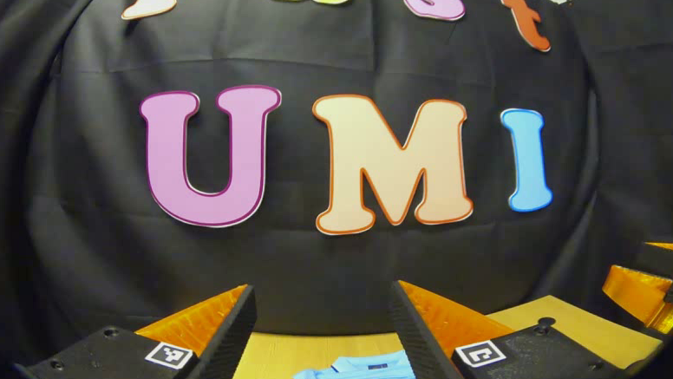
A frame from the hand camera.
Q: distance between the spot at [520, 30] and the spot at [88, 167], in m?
1.241 m
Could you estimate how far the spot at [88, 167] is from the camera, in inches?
16.9 in
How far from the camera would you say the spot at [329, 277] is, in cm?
53.1 cm
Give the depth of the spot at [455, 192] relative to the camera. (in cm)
52.5 cm
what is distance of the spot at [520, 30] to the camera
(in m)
0.574 m
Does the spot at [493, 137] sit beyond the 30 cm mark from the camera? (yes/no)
Yes
